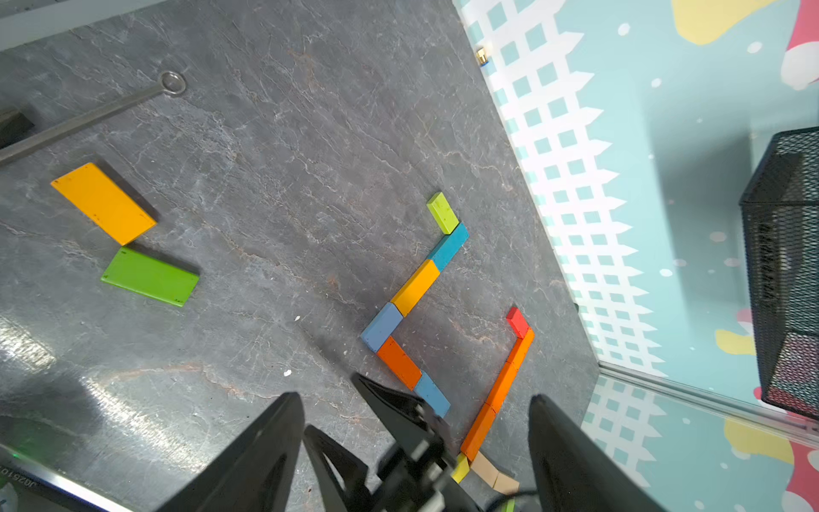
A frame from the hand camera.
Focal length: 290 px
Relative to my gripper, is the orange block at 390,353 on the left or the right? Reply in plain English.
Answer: Left, as far as I can tell.
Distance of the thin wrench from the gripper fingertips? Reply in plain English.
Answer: It's 0.348 m.
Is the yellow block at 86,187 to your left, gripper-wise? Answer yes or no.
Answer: yes
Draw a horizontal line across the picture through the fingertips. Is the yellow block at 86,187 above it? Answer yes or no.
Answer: Yes.
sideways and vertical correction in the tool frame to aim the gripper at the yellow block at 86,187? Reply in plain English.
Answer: Move the gripper 0.262 m to the left and 0.025 m up.
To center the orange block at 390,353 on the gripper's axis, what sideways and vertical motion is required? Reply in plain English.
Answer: The in-plane displacement from the gripper axis to the orange block at 390,353 amounts to 0.031 m to the left and 0.219 m down.
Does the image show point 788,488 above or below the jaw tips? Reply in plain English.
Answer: Point 788,488 appears below the jaw tips in the image.
